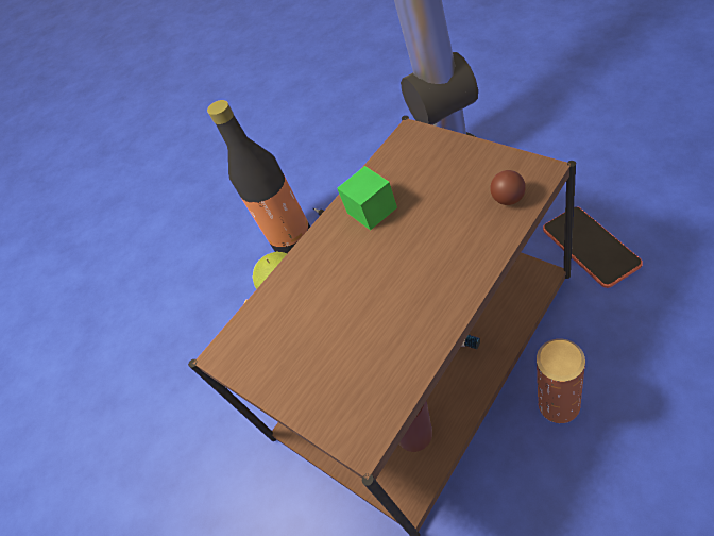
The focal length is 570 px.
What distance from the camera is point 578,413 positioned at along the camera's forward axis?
706 mm

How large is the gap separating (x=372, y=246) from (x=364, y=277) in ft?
0.14

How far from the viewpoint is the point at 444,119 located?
915mm

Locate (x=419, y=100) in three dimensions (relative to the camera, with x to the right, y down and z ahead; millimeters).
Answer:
(97, -259, 878)

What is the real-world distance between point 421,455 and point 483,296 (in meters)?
0.26

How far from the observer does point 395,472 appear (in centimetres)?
71.7

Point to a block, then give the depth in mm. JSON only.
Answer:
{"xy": [368, 197], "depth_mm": 649}

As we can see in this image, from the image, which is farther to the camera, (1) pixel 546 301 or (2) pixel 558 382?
(1) pixel 546 301

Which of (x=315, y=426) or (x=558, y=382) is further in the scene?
(x=558, y=382)

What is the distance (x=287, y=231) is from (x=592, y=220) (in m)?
0.49

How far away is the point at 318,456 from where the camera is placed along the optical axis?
75.9cm

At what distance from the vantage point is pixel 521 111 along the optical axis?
1.07m

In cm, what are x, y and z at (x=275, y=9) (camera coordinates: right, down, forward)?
(-21.7, -69.9, 156.0)

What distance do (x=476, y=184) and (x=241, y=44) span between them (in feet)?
3.41

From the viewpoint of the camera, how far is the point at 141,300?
3.414 feet

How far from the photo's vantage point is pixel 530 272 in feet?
2.74

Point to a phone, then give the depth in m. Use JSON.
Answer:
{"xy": [595, 248], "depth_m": 0.840}

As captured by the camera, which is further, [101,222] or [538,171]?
[101,222]

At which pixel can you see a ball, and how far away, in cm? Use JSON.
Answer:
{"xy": [508, 187], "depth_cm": 61.5}

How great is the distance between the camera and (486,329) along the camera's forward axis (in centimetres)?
80.1

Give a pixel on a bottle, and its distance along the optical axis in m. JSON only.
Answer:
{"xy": [260, 183], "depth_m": 0.858}
